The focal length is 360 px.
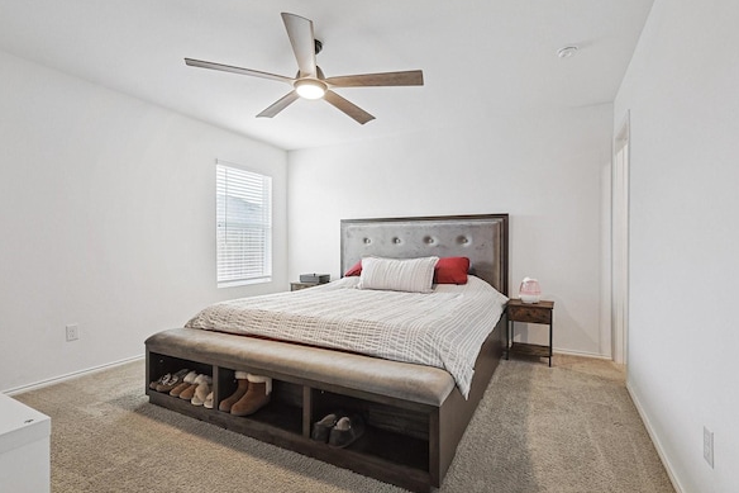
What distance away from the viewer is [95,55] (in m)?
2.61

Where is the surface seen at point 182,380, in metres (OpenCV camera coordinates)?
(-1.21, 0.87, 2.35)

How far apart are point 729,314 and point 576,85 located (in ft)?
8.42

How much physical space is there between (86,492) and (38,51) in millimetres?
2861

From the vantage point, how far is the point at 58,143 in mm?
2860

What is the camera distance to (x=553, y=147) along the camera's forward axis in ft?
12.0

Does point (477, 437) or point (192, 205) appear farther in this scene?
point (192, 205)

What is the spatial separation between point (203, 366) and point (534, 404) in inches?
88.1

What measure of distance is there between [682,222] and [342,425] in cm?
178

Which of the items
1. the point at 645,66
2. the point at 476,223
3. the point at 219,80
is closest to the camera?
the point at 645,66

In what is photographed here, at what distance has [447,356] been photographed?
69.8 inches

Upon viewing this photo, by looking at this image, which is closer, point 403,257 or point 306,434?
point 306,434

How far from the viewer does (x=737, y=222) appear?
1099mm

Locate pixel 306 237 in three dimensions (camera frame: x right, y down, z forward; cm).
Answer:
(-88, -12, 509)

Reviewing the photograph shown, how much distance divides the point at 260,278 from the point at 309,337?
2.93 m

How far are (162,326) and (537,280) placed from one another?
3.79 meters

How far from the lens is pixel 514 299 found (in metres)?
3.67

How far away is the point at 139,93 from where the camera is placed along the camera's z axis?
10.7ft

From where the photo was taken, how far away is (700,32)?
1.40 m

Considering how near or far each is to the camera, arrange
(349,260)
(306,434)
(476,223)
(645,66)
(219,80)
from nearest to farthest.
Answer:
(306,434) → (645,66) → (219,80) → (476,223) → (349,260)

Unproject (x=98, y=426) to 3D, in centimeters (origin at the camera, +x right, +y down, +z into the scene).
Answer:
(-158, 105, 211)

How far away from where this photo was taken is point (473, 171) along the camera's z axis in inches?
157

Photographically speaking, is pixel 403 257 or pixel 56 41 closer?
pixel 56 41
